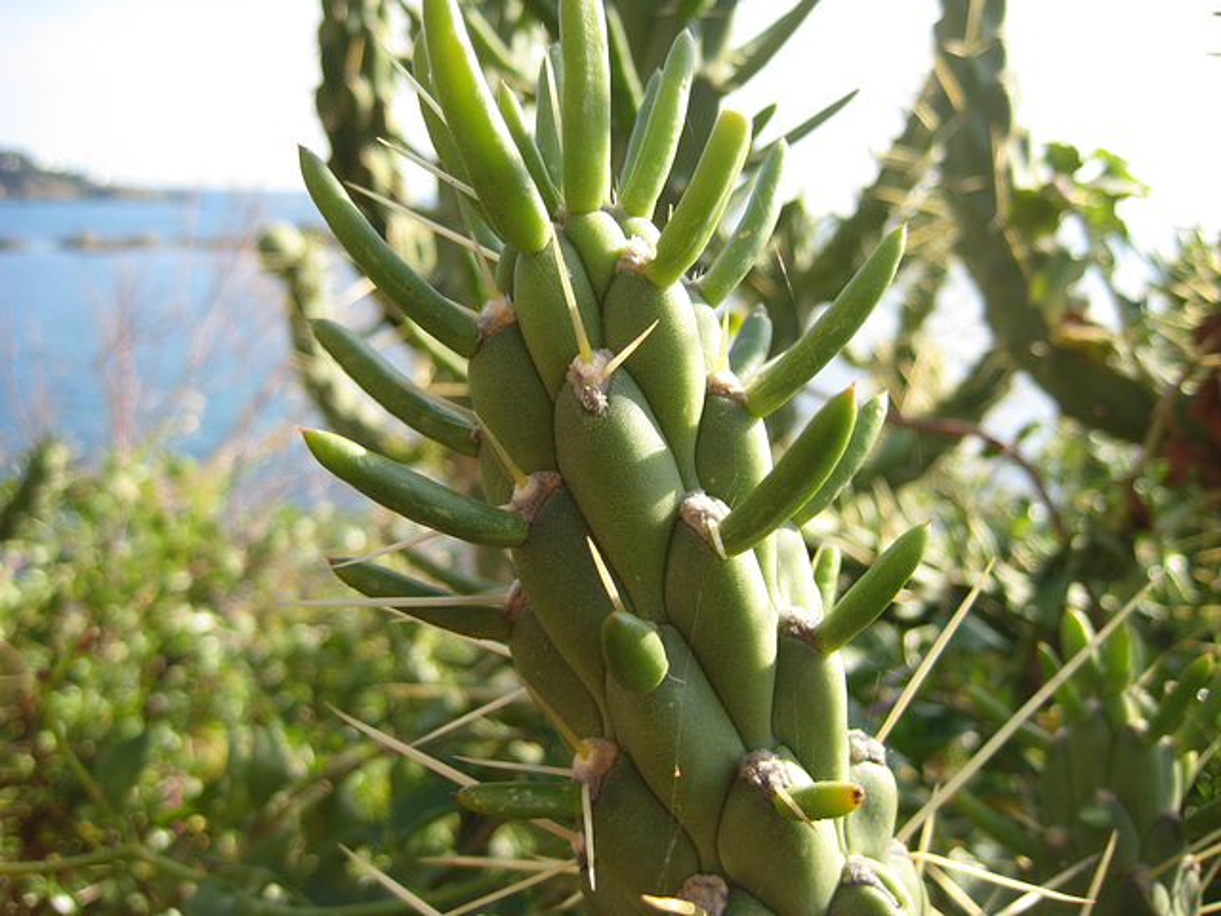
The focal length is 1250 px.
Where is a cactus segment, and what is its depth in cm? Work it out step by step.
Position in the image: (622, 483)
Edges: (607, 380), (661, 621)
Size in pixels = √((661 - 607)² + (621 - 380)²) = 247 px
Actual size ≈ 4.2 cm
Depth = focal length × actual size / size in pixels = 1250 × 4.2 / 247 = 21.3 cm
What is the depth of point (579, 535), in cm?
22.0
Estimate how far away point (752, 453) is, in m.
0.226
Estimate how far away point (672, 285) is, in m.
0.219
